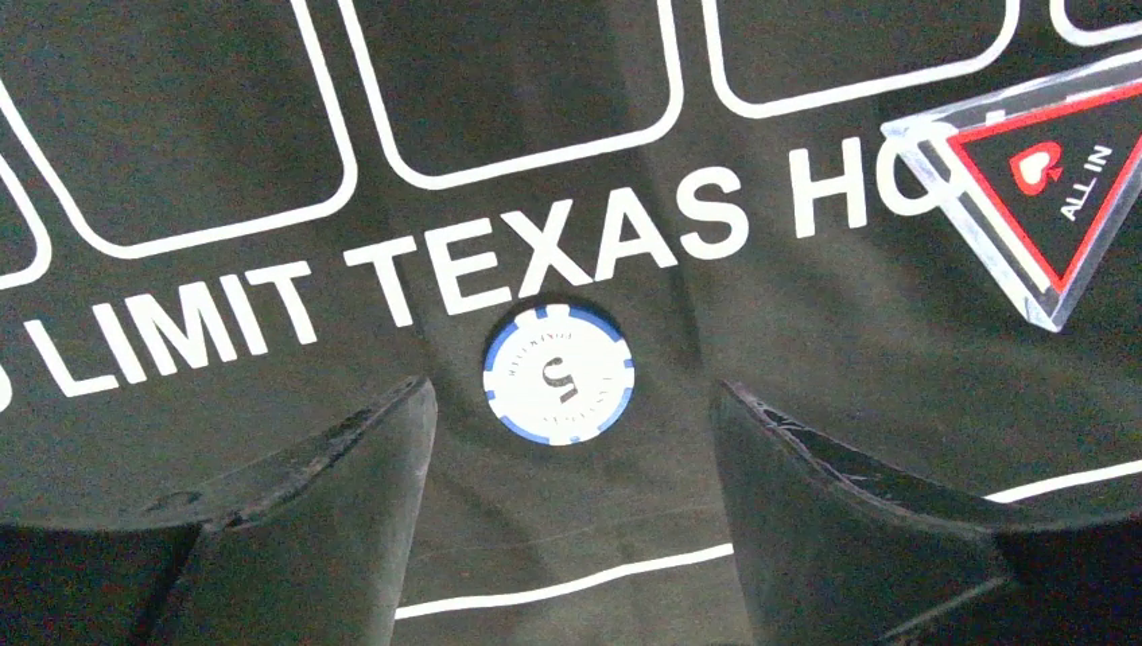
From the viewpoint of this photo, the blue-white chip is 15 centimetres away.
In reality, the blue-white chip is 4 centimetres wide.
